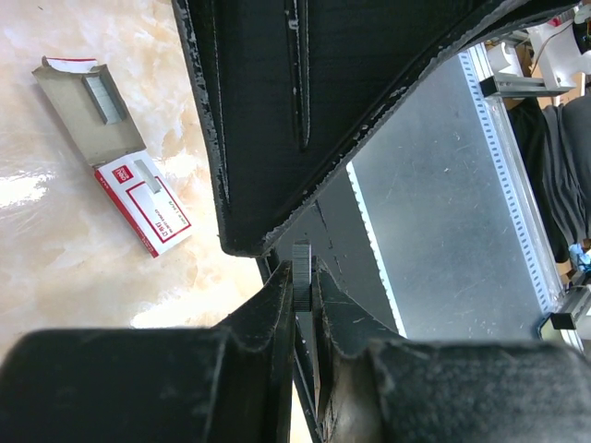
1. Would you mind estimating how wide the box is?
A) 1.1 inches
B) 2.4 inches
C) 1.6 inches
C
2. What's the depth of the box in this frame?
A) 9.8 inches
B) 2.4 inches
C) 1.2 inches
D) 4.8 inches
A
3. Need the box's length.
A) 2.8 inches
B) 5.8 inches
B
